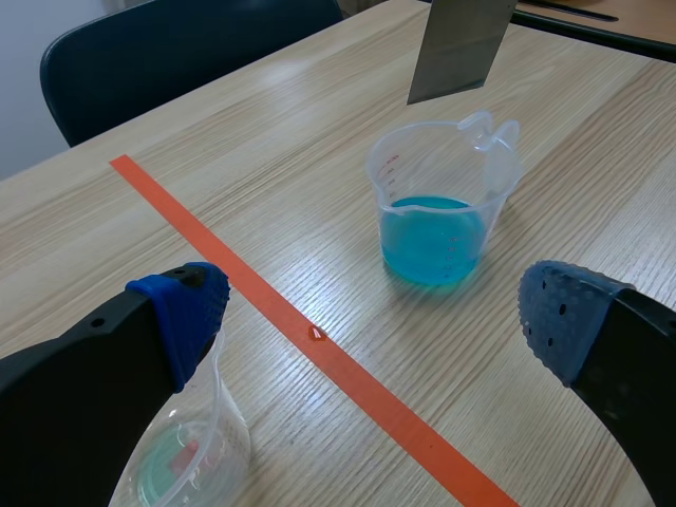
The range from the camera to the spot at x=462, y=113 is 0.447 m.
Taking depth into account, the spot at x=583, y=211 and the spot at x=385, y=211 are 0.189 m apart.
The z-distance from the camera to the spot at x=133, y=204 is 0.392 m.
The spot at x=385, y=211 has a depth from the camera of 0.263 m.
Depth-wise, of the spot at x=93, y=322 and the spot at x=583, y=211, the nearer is the spot at x=93, y=322.
